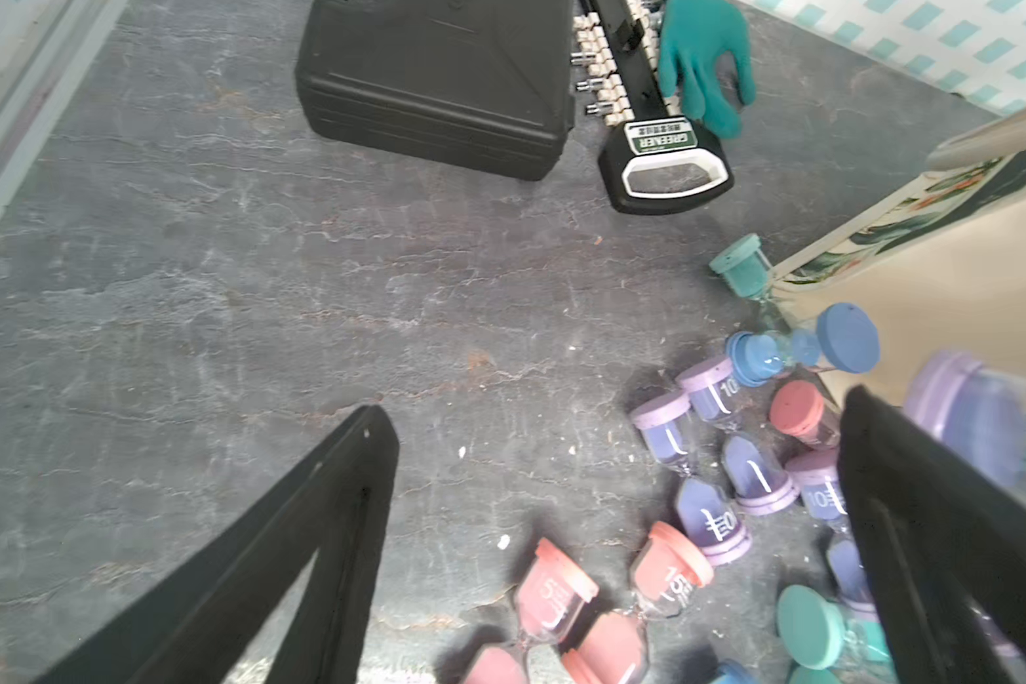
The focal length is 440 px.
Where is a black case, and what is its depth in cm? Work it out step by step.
Position in the image: (438, 72)
Endpoints: (303, 37), (571, 40)
Size in pixels = sqrt((571 - 303)^2 + (40 - 37)^2) = 268 px
Actual size: about 20.2 cm
Distance from the camera = focal length * actual size / size in pixels = 440 * 20.2 / 268 = 33.2 cm
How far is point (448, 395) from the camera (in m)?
0.32
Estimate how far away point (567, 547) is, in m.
0.31
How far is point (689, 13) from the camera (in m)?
0.44
